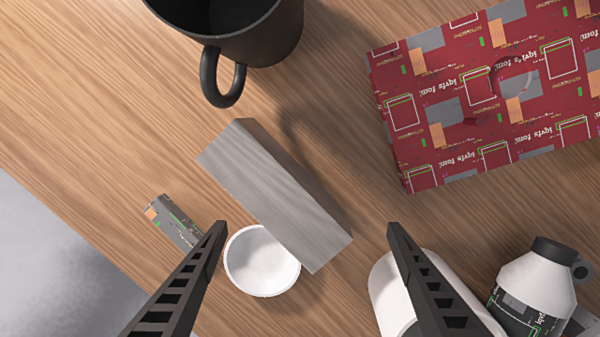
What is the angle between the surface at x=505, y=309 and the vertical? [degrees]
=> 24°
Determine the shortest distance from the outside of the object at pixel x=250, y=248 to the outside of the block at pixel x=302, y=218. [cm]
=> 0.8 cm
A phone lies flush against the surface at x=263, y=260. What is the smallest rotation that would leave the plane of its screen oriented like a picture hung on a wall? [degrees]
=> 90°
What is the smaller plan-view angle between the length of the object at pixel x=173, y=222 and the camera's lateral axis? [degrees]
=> 48°
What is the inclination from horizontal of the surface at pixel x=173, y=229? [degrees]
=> 0°
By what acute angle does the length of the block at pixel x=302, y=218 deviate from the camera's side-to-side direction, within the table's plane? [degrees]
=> 46°
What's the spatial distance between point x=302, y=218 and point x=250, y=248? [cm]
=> 10.0 cm
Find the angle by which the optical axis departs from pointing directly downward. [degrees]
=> 11°
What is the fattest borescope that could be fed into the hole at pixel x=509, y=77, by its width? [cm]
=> 3.5 cm
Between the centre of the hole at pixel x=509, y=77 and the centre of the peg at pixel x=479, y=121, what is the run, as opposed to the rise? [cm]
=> 4.8 cm
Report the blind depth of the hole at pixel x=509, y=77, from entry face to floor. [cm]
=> 0.4 cm
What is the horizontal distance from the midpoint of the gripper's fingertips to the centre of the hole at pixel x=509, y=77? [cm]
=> 18.8 cm
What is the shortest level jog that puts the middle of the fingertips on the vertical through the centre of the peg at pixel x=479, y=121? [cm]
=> 14.4 cm
